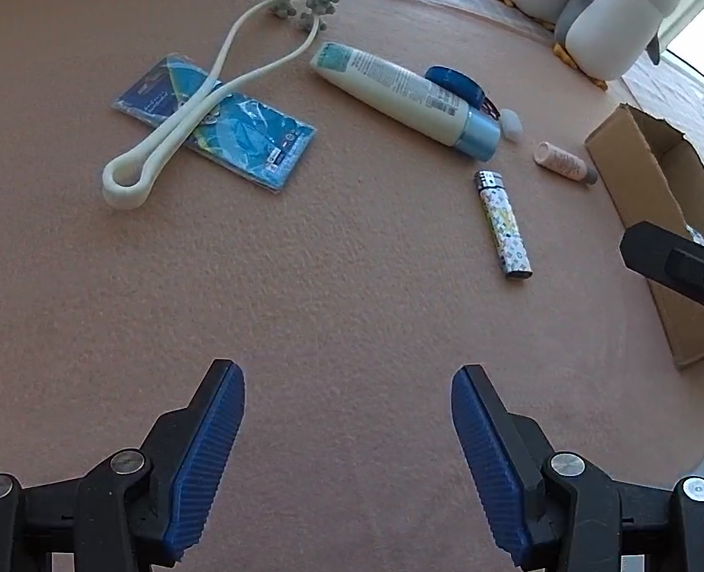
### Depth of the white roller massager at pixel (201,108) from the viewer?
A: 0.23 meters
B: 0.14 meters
A

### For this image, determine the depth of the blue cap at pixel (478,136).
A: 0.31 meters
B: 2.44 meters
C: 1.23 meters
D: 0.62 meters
A

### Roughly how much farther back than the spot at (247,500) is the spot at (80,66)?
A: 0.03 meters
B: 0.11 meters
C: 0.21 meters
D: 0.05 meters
D

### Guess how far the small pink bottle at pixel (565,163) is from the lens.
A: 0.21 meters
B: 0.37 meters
B

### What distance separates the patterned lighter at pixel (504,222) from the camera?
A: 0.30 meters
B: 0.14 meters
A

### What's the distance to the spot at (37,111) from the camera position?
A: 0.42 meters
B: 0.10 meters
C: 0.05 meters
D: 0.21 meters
D

